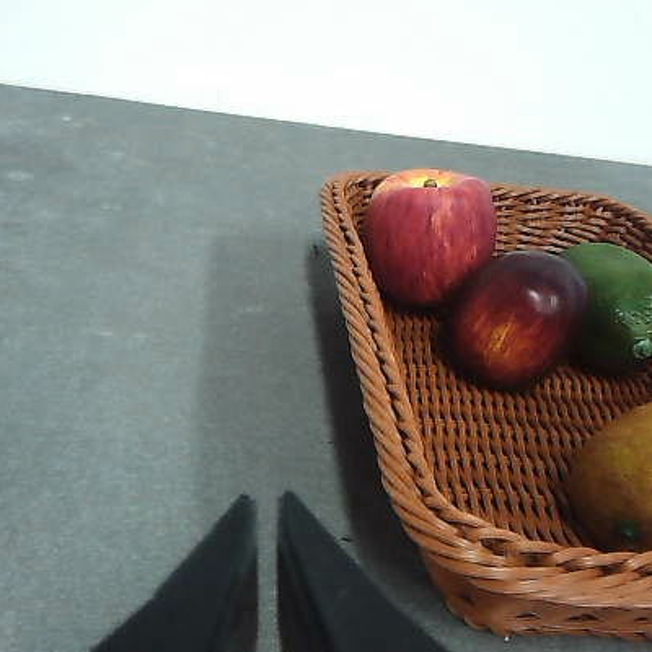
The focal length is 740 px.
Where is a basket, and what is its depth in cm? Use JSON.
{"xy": [387, 378], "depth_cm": 26.2}
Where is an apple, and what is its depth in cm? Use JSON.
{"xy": [431, 233], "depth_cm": 37.0}
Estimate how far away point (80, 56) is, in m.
0.688
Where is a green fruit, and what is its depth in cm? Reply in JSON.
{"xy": [620, 303], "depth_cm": 35.1}
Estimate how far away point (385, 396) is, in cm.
25.1
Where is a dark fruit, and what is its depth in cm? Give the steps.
Pixel: (514, 317)
Edge pixels: (465, 370), (570, 265)
Span in pixels = sqrt((570 - 465)^2 + (370 - 265)^2) = 148 px
True span ≈ 6.8 cm
Depth = focal length * true span / span in pixels = 740 * 6.8 / 148 = 34.0 cm
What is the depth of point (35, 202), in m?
0.500
